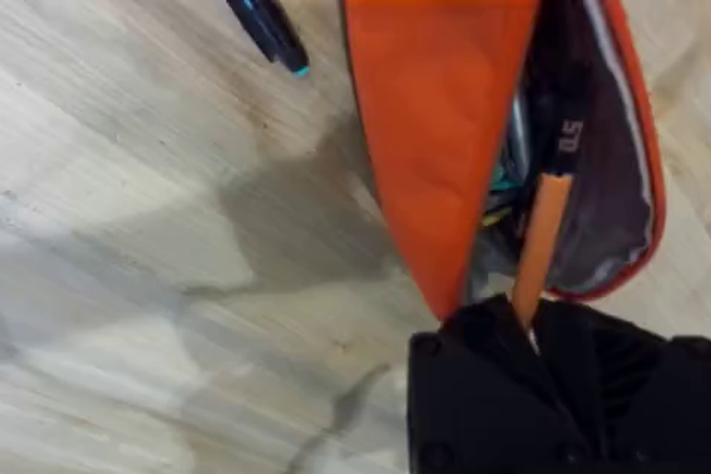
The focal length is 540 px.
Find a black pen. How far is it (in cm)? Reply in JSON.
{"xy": [274, 23], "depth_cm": 21.4}
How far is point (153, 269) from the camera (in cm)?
27.1
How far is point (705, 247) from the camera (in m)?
0.366
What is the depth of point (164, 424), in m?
0.332
